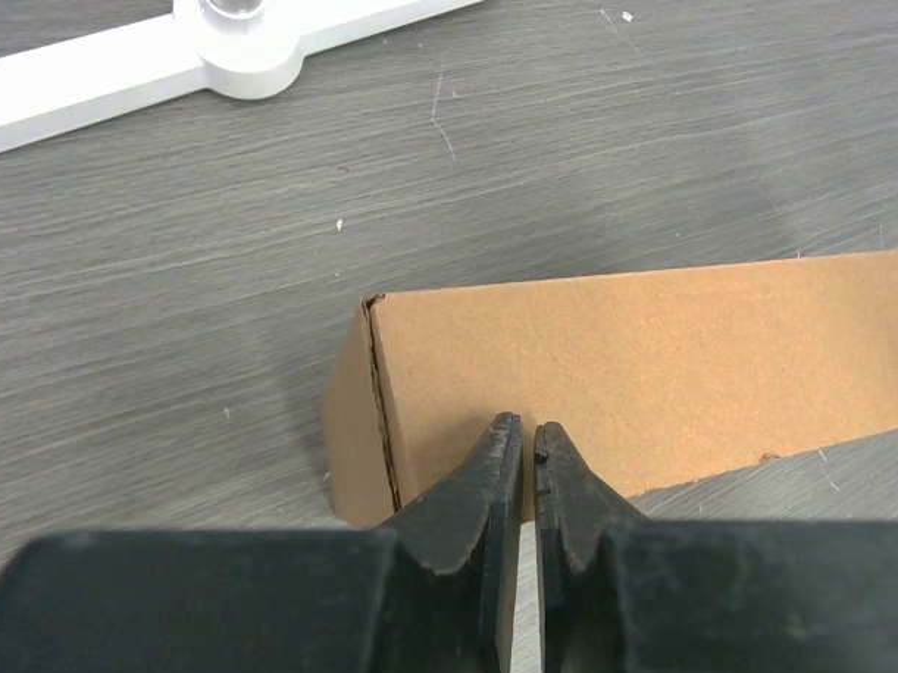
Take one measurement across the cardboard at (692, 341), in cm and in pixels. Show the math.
Physical size ≈ 6.0 cm
Edge pixels: (684, 269), (707, 475)
Size in the image = √((707 - 684)² + (475 - 269)²) = 207 px
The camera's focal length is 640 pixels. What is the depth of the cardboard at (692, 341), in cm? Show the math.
Distance = focal length · physical size / size in the image = 640 · 6.0 / 207 = 18.6 cm
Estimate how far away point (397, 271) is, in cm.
34.7
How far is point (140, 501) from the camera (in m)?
0.281
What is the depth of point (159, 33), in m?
0.296
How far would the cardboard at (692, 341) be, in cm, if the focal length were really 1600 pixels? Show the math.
Distance = focal length · physical size / size in the image = 1600 · 6.0 / 207 = 46.4 cm
